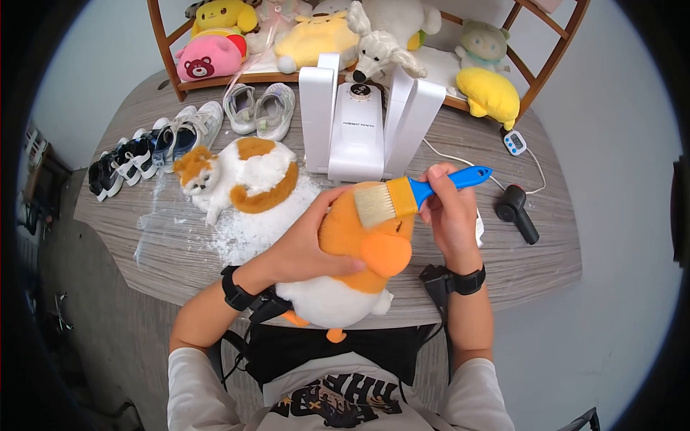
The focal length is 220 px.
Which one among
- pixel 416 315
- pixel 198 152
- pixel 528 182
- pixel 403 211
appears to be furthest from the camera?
pixel 528 182

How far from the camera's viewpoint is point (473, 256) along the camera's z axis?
0.815 ft

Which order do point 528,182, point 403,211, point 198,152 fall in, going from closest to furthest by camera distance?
point 403,211
point 198,152
point 528,182

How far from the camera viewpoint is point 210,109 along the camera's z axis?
37.9 cm

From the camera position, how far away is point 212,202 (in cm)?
32.9

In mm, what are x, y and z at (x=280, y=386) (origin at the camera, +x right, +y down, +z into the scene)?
(-140, 338, 308)

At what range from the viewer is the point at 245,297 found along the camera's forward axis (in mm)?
240

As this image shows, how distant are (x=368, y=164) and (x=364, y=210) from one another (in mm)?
139

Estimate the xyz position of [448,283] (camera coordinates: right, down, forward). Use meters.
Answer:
(0.135, 0.102, 0.280)

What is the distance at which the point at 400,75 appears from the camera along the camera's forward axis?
0.298 metres

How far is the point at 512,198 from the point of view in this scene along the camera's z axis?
38.4 cm

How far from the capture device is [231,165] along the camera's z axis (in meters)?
0.334

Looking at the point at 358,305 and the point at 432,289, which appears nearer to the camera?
the point at 358,305

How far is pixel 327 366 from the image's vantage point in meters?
0.322

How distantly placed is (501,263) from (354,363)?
0.357m

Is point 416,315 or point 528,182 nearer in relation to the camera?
point 416,315

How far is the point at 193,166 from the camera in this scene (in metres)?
0.264

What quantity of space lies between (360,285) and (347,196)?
104 millimetres

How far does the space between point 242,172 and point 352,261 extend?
24.7 centimetres

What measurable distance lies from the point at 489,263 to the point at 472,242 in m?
0.208

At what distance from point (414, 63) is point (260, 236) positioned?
35.2 cm

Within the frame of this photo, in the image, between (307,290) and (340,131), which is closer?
(307,290)

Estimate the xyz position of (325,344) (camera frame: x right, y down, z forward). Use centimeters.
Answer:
(-5.2, 25.2, 36.2)
